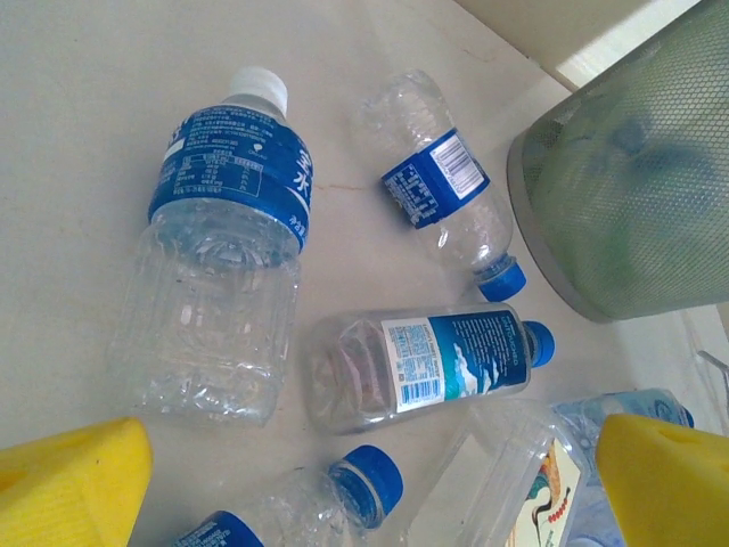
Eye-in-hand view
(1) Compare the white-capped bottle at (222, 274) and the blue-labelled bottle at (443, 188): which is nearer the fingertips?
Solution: the white-capped bottle
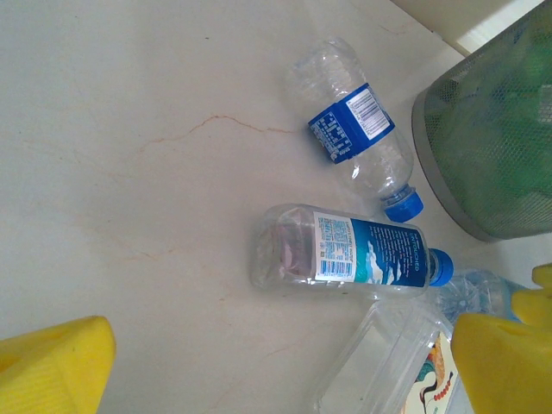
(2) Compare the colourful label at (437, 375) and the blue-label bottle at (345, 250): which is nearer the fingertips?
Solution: the blue-label bottle
